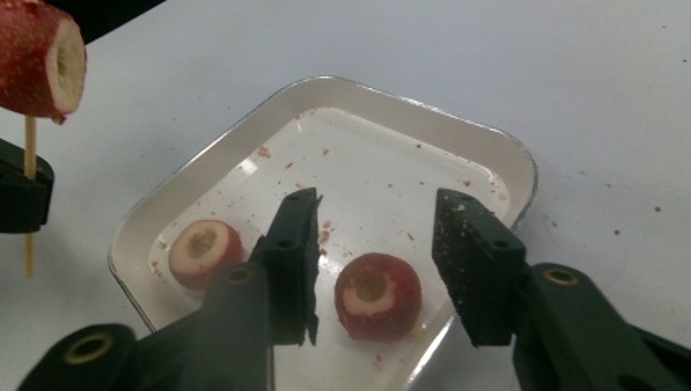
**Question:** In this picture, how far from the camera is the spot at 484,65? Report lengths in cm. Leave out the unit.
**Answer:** 21.1

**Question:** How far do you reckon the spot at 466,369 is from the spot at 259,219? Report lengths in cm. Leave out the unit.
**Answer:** 10.9

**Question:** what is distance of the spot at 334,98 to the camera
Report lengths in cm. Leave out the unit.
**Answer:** 21.1

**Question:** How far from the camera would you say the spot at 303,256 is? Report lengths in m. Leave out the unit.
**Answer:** 0.073

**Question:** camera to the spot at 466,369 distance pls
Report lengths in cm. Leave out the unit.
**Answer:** 11.5

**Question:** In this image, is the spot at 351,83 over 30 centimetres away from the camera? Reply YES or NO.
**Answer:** NO.

